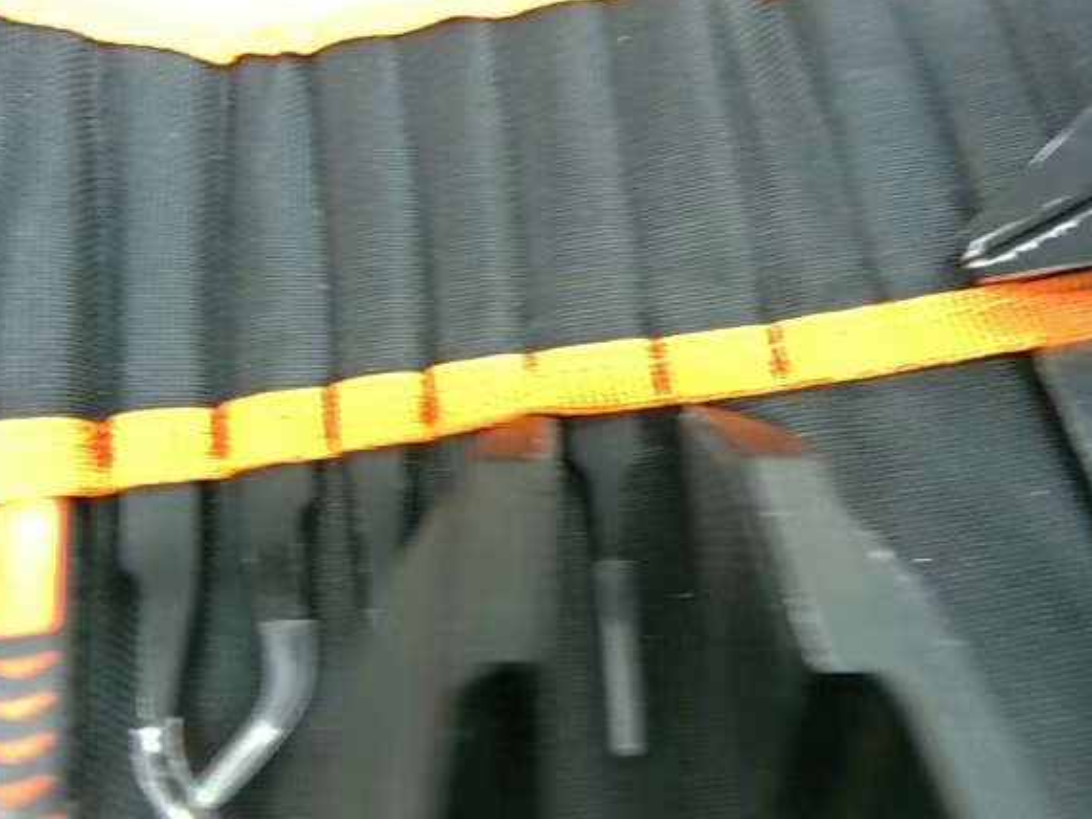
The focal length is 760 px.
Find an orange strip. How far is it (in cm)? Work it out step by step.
Position in the image: (23, 580)
Edge pixels: (21, 502), (21, 636)
Apparent size = 636 - 502 = 134 px
True size ≈ 1.7 cm
Distance = focal length * true size / apparent size = 760 * 1.7 / 134 = 9.6 cm
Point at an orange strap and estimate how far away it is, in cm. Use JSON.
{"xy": [44, 456], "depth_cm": 9.8}
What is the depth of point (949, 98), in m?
0.12
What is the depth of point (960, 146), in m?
0.12
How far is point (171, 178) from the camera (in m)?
0.12
